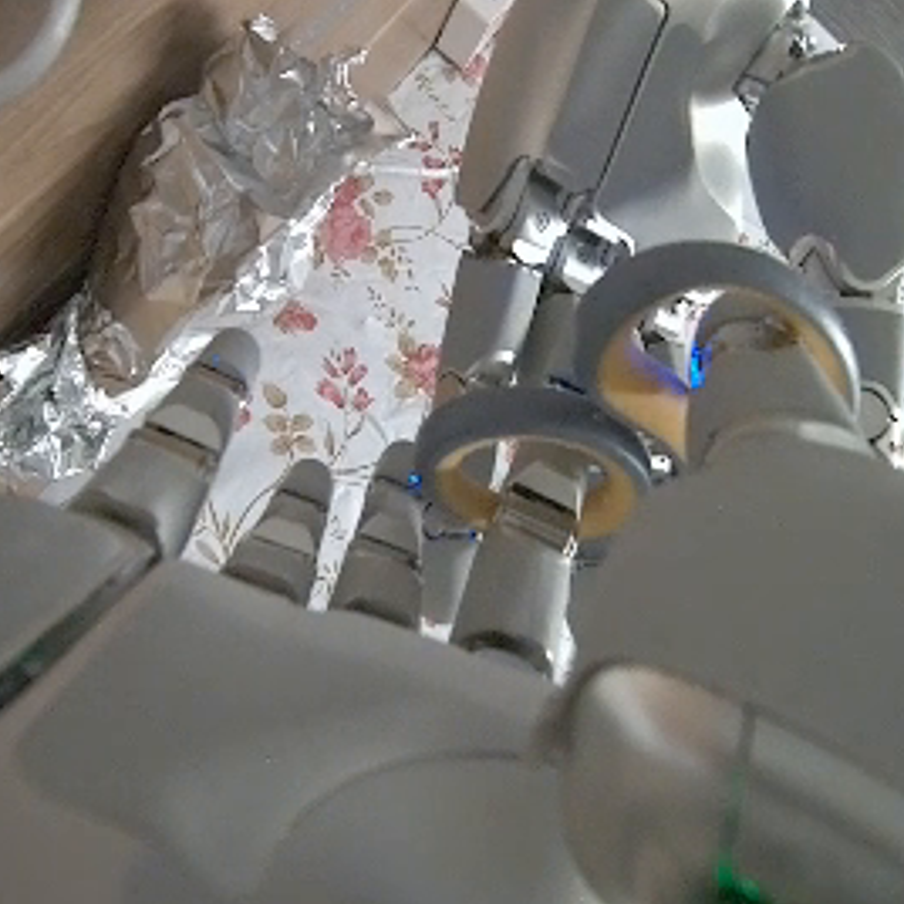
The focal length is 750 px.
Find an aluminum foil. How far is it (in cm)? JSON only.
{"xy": [244, 156], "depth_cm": 33.3}
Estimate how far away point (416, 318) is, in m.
0.766
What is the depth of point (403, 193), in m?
0.801
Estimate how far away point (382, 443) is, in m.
0.718
